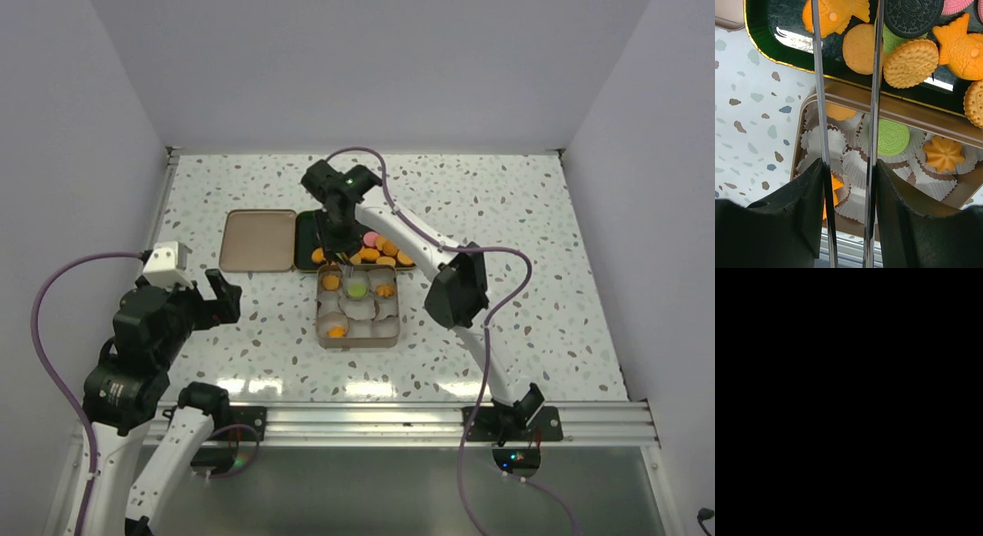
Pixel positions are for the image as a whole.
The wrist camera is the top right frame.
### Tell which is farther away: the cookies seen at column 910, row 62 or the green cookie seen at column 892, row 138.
The green cookie.

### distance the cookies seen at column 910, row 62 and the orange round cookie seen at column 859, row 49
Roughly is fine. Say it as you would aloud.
Five centimetres.

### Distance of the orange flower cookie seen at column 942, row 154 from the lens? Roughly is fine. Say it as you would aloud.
Twenty-three centimetres.

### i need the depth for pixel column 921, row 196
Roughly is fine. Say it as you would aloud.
Eight centimetres.

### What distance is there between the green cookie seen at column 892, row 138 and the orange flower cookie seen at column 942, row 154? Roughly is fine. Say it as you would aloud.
Six centimetres.

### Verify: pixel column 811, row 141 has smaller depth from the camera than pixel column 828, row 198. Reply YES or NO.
NO.

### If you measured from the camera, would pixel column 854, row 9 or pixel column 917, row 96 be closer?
Pixel column 854, row 9.

